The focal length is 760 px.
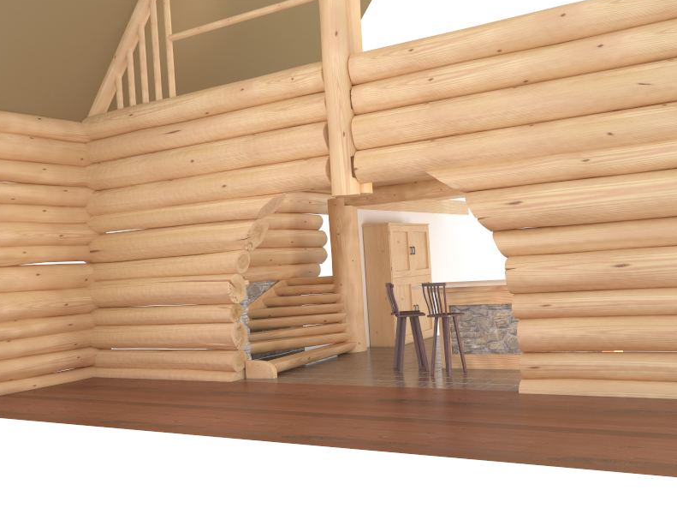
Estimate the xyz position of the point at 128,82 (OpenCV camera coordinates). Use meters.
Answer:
(-3.51, -2.86, 12.74)

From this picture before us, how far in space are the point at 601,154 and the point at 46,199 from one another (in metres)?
8.57

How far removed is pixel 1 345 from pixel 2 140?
10.4ft

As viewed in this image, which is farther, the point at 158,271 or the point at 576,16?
the point at 158,271

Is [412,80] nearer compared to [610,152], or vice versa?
[610,152]

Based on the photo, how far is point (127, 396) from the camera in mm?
10672

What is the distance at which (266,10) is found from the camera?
11204 millimetres

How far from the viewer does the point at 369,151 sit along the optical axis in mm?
10196

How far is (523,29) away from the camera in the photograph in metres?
9.01

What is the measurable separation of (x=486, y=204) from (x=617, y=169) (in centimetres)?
154

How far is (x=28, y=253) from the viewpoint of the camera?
39.8 ft

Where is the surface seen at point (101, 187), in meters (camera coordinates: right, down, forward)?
(-4.06, -1.14, 13.02)

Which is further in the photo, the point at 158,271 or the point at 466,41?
the point at 158,271

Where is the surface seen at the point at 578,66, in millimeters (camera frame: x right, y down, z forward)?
(2753, -2152, 8767)

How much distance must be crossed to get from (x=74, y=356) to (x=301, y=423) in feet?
20.2

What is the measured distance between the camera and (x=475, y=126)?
370 inches

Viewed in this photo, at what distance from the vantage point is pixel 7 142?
11.8 m

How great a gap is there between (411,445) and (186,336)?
596 cm

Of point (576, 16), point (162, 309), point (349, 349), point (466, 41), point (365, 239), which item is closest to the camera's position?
point (576, 16)

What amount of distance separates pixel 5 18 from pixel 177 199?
3.53m

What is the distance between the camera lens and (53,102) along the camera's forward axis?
12486 mm

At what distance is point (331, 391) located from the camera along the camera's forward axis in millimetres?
10009

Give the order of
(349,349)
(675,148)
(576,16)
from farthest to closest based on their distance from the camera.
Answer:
(349,349)
(576,16)
(675,148)
